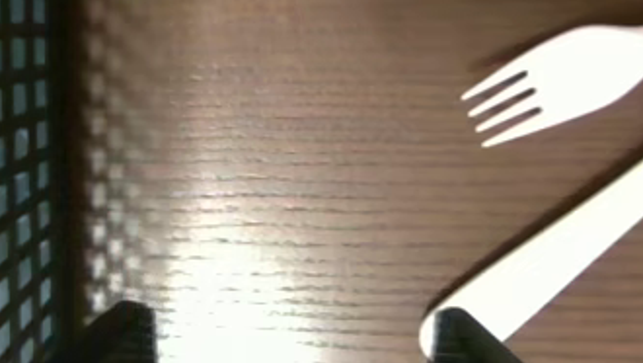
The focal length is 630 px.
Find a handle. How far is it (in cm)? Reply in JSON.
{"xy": [509, 291], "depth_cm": 20.8}
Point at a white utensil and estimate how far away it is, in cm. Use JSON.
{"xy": [577, 73], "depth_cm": 19.6}
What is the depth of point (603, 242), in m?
0.203
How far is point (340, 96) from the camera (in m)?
0.203
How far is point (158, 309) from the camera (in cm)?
21.8
